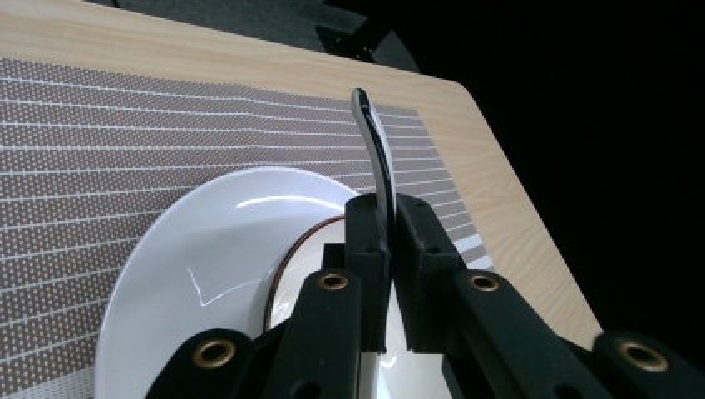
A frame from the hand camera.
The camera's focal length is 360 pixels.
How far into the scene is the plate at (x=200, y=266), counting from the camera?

7.1 in

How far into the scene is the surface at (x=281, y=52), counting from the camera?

12.0 in

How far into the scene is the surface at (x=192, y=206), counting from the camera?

7.1 in

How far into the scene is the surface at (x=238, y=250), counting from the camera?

7.7 in

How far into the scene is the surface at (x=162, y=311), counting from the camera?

6.3 in

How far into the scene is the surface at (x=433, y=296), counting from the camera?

3.0 in

